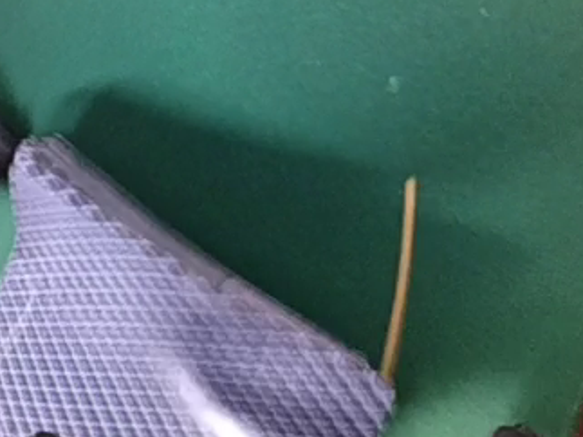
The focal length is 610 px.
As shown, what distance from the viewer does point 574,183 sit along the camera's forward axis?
0.305 feet

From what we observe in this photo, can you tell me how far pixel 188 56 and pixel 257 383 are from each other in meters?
0.064

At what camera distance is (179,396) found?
10.7cm

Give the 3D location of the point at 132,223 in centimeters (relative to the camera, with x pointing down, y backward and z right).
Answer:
(0.1, -11.3, -3.0)

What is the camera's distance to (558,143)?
0.093 metres

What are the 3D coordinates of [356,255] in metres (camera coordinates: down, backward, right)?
(0.007, -0.112, 0.012)

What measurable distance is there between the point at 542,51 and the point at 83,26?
98mm

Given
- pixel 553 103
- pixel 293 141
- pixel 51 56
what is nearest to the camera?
pixel 553 103

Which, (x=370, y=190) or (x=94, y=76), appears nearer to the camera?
(x=370, y=190)

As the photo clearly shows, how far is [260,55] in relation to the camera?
112 millimetres

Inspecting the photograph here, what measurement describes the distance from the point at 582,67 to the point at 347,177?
0.148ft

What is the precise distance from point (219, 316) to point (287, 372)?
0.015 meters

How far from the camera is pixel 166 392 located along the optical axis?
10.8cm

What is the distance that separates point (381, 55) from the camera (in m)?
0.102

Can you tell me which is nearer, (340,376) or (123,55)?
(340,376)

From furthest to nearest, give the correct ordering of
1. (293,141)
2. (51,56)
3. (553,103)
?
(51,56) → (293,141) → (553,103)

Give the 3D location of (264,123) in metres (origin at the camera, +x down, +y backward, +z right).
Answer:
(-0.018, -0.114, -0.005)

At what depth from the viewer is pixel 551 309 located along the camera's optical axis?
0.098 meters

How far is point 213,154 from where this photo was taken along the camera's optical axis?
0.395 ft

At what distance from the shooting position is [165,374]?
4.23 inches

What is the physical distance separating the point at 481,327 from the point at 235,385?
44mm

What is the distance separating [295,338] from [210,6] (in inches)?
2.56
